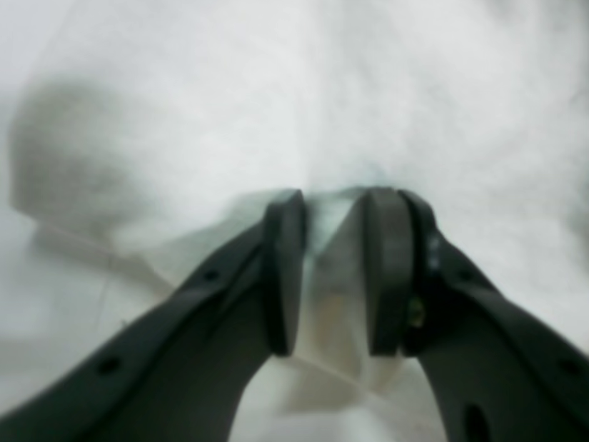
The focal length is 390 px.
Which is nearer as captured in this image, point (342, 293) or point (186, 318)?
point (186, 318)

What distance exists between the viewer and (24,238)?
0.400 feet

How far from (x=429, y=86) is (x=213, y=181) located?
0.216 ft

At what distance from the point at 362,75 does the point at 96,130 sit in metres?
0.071

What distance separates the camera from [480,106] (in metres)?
0.106

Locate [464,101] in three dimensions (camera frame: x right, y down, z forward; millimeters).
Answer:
(48, -34, 106)

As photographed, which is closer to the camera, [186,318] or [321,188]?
[186,318]

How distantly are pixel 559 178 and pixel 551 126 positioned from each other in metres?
0.015

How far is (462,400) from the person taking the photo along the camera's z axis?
0.239ft

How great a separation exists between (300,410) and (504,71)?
124 millimetres

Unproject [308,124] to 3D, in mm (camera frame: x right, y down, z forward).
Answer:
(4, -27, 112)

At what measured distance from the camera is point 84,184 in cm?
11.0

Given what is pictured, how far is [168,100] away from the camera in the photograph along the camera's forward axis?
10.9cm

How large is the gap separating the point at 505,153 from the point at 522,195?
1.4cm

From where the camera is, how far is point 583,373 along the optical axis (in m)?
0.051

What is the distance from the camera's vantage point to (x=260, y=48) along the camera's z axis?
107 mm

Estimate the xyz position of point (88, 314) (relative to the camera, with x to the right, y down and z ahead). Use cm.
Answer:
(-6.3, 2.9, 12.7)

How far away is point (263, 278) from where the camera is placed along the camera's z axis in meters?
0.087

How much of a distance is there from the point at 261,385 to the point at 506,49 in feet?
0.419

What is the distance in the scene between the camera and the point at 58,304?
0.415ft
